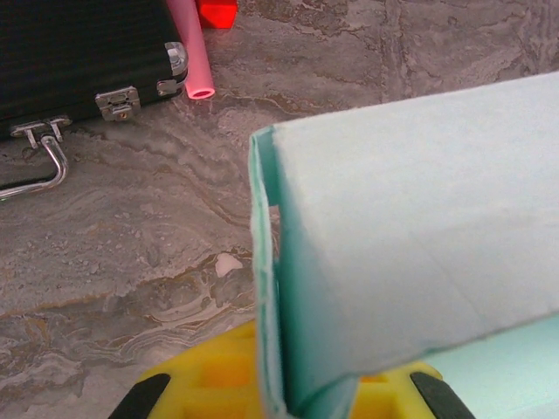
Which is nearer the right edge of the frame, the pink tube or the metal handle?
The pink tube.
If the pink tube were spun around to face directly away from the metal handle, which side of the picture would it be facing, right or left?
Right.
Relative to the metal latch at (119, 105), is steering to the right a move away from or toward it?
Away from.
